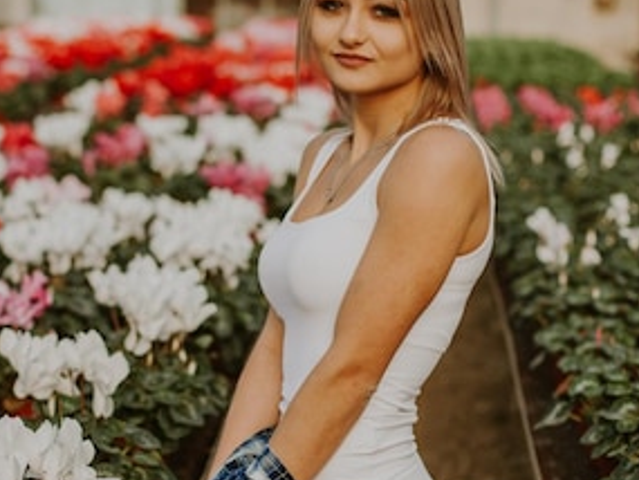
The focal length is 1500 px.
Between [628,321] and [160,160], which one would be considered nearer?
[628,321]

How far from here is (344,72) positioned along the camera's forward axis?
2032 millimetres

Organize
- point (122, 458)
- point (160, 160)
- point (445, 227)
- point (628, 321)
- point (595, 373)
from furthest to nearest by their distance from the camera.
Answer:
point (160, 160) → point (628, 321) → point (595, 373) → point (122, 458) → point (445, 227)

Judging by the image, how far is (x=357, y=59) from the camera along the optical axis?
2028mm

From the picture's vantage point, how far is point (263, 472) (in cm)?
187

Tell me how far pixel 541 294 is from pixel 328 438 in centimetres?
271

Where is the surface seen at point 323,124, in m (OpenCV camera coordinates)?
(0.02, -0.57, 7.41)

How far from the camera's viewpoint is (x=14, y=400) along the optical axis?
3351mm

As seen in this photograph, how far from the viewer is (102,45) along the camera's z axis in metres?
11.1

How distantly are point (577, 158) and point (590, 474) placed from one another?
121 inches

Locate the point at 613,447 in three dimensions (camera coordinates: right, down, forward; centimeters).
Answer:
(59, 42, 305)

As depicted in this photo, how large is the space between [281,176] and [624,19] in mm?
15282

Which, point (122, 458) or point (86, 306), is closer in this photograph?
point (122, 458)

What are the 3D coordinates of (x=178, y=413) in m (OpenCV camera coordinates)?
(-0.30, 0.37, 3.15)

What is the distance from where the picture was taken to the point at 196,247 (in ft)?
12.8

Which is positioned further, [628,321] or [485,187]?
[628,321]

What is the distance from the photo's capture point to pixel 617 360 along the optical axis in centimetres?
349

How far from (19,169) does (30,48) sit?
16.7ft

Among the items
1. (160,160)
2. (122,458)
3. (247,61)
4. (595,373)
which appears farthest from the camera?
(247,61)

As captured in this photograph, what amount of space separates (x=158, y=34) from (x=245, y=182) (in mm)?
8201

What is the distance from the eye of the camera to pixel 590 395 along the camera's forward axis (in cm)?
329

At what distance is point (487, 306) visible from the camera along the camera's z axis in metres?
8.55

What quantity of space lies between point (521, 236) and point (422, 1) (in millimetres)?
3610
